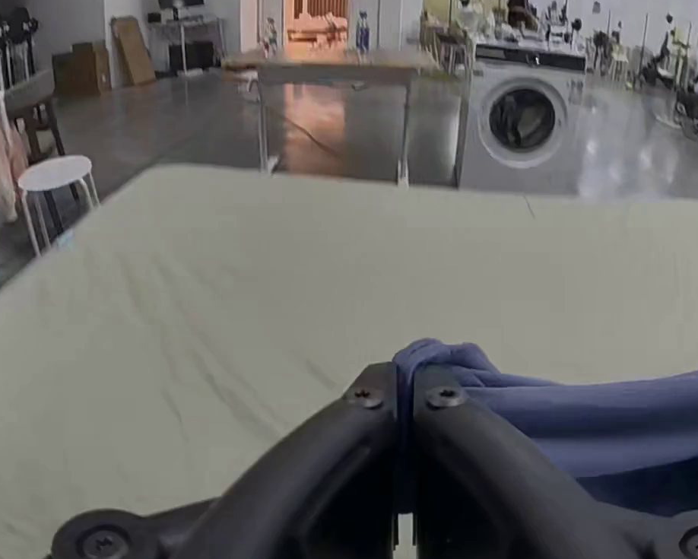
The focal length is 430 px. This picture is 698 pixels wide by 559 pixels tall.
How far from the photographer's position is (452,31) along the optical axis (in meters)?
5.441

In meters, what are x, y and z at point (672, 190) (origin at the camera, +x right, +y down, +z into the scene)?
(2.230, -0.510, 2.371)

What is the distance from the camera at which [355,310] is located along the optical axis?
63.3 centimetres

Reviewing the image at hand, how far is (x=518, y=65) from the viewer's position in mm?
1752

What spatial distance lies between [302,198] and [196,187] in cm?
26.1

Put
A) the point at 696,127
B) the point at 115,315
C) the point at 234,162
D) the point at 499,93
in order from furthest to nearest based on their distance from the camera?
the point at 696,127, the point at 234,162, the point at 499,93, the point at 115,315

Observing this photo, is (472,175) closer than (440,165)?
Yes

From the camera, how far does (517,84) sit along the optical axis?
5.923ft

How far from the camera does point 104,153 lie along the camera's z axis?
2.727 m

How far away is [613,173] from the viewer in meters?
2.600

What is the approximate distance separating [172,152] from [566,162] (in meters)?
2.511

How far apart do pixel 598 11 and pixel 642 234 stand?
7805 mm

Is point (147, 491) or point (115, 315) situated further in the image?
point (115, 315)

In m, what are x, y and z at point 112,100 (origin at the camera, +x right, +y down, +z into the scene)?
(-2.747, -1.847, 4.142)

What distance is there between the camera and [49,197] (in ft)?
5.506

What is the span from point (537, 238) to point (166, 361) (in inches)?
27.04

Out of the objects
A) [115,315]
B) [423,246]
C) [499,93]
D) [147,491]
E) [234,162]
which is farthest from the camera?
[234,162]

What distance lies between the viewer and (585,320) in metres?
0.599

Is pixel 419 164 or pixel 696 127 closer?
pixel 419 164

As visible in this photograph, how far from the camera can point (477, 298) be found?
65.3 cm

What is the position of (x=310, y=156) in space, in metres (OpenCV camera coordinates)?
(-0.258, -0.785, 2.701)

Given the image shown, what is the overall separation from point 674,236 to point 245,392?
3.006 feet

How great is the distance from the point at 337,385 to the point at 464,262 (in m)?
0.345
